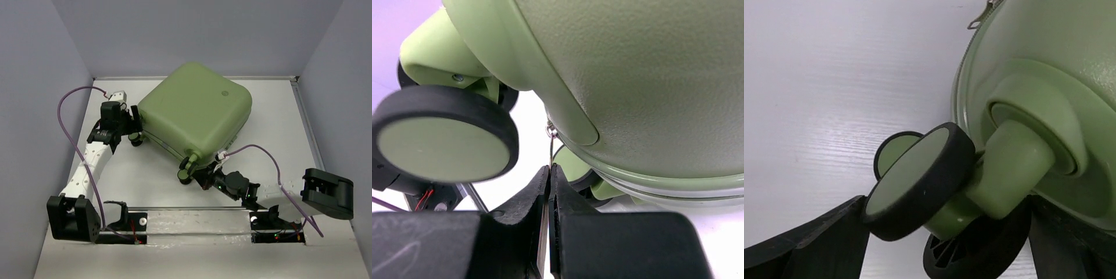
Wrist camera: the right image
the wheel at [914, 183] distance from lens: 0.105 m
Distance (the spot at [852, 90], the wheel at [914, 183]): 0.214 m
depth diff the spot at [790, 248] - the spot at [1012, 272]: -0.215 m
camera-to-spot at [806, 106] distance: 0.297 m
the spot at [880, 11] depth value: 0.309 m
